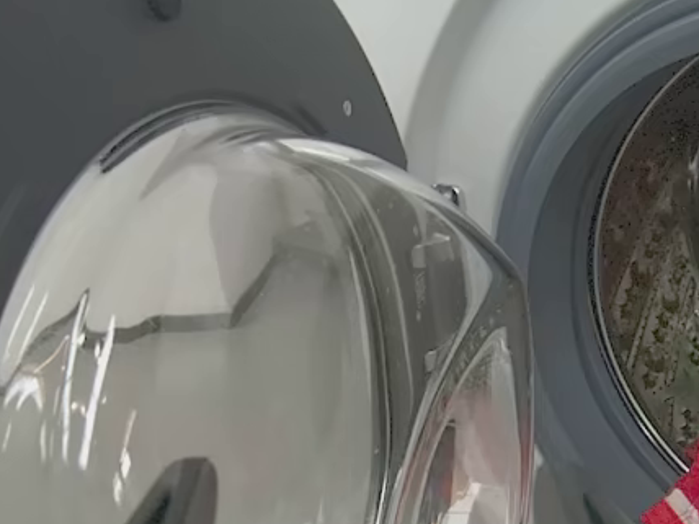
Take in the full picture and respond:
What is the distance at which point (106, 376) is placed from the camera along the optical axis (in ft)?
0.734

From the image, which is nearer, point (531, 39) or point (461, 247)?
point (461, 247)

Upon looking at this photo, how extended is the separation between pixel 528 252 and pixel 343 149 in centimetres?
19.1

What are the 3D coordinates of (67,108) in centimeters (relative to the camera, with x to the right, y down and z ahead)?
(-8.0, -4.3, 23.8)

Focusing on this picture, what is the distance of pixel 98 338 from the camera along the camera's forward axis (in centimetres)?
22.5

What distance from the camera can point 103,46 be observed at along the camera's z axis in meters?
0.252

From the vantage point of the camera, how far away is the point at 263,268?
0.867 feet

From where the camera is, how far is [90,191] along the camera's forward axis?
241 millimetres

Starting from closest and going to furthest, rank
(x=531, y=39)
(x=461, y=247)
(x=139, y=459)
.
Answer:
(x=139, y=459), (x=461, y=247), (x=531, y=39)

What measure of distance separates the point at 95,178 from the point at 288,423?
94mm

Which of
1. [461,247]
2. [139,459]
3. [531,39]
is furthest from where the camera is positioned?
[531,39]

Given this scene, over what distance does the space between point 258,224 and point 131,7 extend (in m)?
0.075

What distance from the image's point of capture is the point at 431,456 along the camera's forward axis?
0.280m

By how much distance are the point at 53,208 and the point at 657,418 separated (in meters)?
0.449

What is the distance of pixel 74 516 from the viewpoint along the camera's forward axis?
21.3 centimetres

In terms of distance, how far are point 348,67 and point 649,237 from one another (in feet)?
1.418

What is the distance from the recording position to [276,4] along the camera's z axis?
337 millimetres

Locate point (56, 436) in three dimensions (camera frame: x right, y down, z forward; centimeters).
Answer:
(-8.1, 4.7, 21.4)

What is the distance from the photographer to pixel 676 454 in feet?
1.724

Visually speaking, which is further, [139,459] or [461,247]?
[461,247]

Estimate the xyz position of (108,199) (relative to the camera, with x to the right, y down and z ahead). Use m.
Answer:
(-0.071, -0.018, 0.242)

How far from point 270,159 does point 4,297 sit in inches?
4.24

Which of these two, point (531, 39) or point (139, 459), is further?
point (531, 39)
